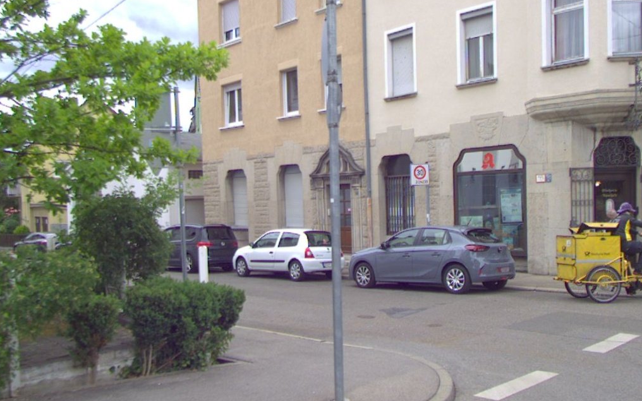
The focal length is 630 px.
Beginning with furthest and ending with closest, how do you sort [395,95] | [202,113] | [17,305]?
[202,113]
[395,95]
[17,305]

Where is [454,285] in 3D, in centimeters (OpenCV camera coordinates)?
(279, 173, 1332)

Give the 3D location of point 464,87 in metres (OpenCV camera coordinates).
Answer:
(3.87, -2.95, 17.38)

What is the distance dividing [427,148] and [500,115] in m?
2.38

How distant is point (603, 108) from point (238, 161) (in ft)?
45.9

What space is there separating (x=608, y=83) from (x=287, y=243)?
884 cm

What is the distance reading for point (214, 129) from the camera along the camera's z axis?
25.8 metres

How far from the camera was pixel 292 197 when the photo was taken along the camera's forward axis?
23.2 m

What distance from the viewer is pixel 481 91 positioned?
17.0 meters

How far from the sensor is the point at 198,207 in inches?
1177

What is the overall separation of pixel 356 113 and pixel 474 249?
8241mm

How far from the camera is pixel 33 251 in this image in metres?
5.06

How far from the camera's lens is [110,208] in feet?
25.5

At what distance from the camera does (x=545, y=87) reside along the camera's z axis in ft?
50.5

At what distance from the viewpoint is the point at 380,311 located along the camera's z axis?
10.9 metres

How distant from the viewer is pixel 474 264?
1301cm

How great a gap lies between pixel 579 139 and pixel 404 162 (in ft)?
21.6

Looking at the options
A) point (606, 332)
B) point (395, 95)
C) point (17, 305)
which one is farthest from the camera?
point (395, 95)

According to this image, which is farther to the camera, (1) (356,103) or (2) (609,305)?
(1) (356,103)

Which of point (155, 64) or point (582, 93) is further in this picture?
point (582, 93)

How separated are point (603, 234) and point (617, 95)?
162 inches

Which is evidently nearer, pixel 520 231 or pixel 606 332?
pixel 606 332

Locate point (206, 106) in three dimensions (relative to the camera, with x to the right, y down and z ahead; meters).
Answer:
(-4.80, -3.80, 26.17)
